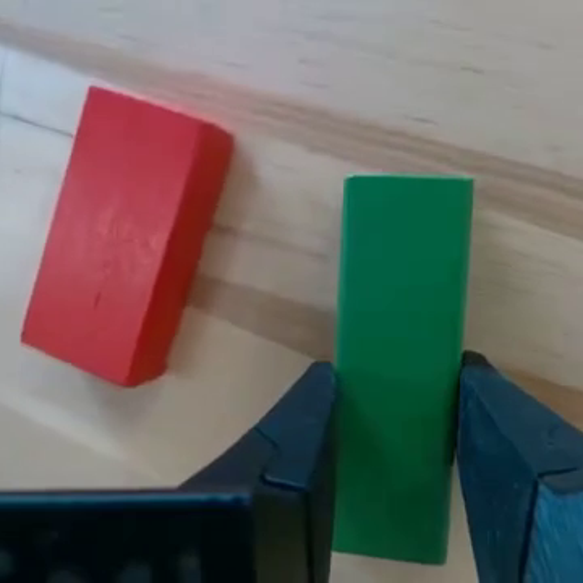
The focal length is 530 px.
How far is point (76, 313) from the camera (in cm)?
9.9
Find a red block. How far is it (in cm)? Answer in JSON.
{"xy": [144, 175], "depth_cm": 9.5}
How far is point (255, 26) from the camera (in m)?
0.098
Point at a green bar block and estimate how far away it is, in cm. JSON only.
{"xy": [407, 211], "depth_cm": 8.9}
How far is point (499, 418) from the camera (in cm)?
7.6
